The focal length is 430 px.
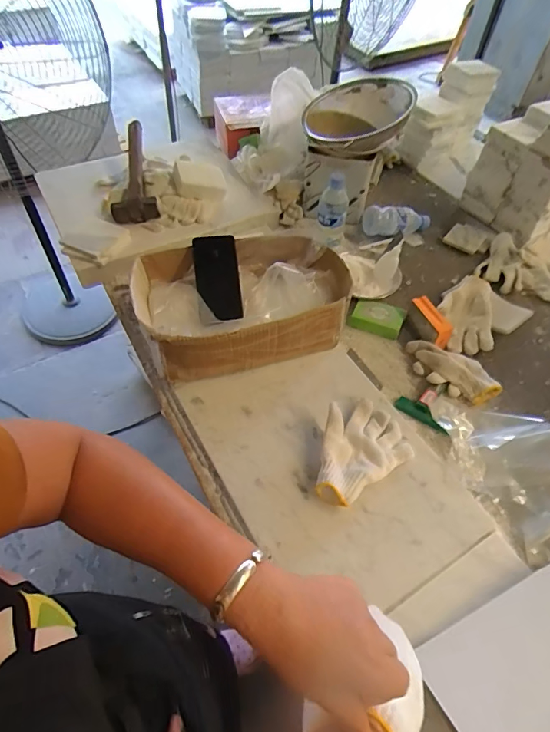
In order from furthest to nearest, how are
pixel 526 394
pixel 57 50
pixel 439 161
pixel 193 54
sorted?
1. pixel 193 54
2. pixel 57 50
3. pixel 439 161
4. pixel 526 394

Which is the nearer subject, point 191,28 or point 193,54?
point 191,28

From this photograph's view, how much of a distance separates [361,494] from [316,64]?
7.315ft

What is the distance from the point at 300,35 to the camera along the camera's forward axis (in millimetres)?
1871

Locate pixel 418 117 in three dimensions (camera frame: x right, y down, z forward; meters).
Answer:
(0.343, -0.595, 1.028)

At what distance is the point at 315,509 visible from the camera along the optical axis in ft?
1.994

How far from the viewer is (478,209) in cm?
102.4

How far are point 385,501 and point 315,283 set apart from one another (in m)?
0.392

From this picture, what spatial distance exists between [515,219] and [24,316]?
170.2 centimetres

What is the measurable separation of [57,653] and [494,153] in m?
1.084

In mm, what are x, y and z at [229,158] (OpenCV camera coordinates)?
(-114, -517, 1070)

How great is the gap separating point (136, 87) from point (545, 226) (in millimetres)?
2157

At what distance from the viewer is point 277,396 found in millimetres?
722

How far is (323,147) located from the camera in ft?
2.691

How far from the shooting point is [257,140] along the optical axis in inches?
39.44

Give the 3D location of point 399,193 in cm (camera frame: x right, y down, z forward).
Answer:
(32.7, -45.4, 113.1)

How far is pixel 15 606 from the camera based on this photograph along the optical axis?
0.234m

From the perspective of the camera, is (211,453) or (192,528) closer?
(192,528)

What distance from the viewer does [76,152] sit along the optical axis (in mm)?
1570

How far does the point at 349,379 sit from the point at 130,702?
538 mm

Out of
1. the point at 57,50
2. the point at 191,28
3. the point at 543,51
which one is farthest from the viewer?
the point at 543,51

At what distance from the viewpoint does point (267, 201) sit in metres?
0.969

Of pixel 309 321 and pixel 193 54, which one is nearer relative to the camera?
pixel 309 321
